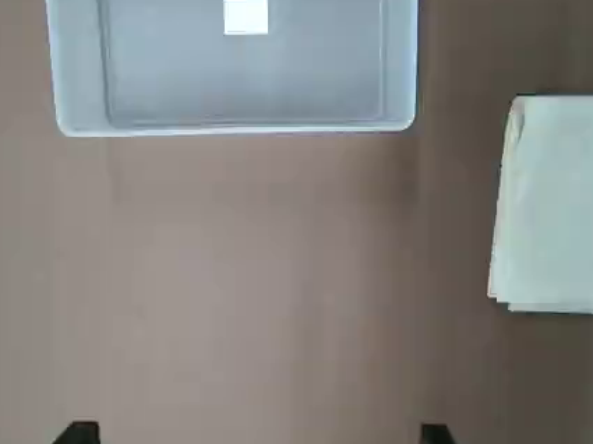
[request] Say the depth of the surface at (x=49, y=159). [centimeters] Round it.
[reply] 60 centimeters
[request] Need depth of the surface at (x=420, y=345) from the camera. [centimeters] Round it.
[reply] 62 centimeters
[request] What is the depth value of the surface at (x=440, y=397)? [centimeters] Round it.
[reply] 63 centimeters
